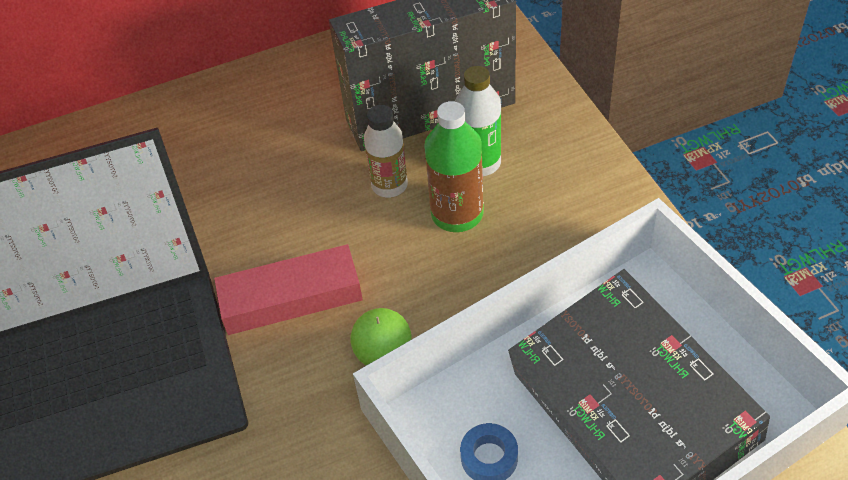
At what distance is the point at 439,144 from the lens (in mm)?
1124

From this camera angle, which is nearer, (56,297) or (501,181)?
(56,297)

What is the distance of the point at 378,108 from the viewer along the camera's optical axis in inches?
46.74

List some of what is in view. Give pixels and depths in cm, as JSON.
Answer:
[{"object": "box", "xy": [421, 57], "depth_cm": 123.1}]

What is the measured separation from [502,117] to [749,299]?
432 millimetres

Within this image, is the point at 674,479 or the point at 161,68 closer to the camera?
the point at 674,479

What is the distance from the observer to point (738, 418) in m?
0.956

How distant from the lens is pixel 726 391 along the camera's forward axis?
38.28 inches

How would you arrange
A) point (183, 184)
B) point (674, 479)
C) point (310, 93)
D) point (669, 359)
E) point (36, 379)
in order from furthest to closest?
point (310, 93), point (183, 184), point (36, 379), point (669, 359), point (674, 479)

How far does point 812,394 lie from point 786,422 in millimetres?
39

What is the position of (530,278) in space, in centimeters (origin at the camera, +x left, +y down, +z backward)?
(-11.4, 4.1, -108.0)

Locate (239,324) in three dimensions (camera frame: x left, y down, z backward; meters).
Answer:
(0.208, 0.095, -1.140)

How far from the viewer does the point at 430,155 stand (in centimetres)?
113.7

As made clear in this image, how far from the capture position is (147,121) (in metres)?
1.377

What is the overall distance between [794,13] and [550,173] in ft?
4.232

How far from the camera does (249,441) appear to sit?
1.065 m

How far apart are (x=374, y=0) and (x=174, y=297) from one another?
553mm

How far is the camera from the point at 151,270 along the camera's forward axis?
45.89 inches
